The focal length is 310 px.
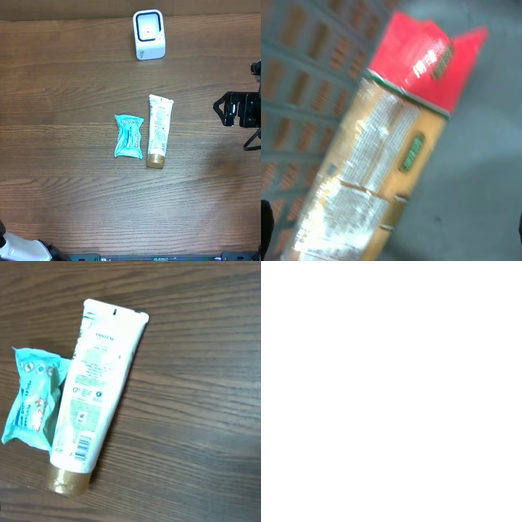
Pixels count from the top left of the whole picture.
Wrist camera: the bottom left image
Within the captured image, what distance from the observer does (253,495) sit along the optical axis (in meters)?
0.292

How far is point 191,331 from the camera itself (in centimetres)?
33.1

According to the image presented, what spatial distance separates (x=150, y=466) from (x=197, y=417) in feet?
0.248

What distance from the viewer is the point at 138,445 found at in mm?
346

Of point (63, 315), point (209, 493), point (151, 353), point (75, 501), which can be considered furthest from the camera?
point (63, 315)

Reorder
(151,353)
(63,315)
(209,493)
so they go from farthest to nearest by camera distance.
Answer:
(63,315) > (151,353) > (209,493)

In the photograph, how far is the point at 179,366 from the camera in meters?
0.333

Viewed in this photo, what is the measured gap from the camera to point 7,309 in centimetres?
44.8

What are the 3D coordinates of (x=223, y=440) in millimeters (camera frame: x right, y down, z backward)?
(94, 50, -308)

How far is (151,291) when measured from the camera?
355mm

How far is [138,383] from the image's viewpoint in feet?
1.156

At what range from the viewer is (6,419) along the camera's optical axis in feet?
1.409

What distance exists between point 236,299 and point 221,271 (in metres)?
0.036

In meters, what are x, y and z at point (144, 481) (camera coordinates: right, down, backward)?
(0.016, 0.098, -0.340)

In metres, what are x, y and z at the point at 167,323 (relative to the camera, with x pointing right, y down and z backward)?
(0.042, -0.077, -0.343)

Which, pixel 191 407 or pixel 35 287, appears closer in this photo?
pixel 191 407

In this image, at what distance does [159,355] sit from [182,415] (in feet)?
0.234

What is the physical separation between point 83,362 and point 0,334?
179mm

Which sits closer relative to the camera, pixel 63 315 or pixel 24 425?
pixel 24 425

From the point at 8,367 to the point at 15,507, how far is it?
0.186 meters

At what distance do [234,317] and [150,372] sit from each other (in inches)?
4.25

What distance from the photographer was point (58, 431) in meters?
0.337

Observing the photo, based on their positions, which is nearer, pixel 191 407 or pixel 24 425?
pixel 191 407
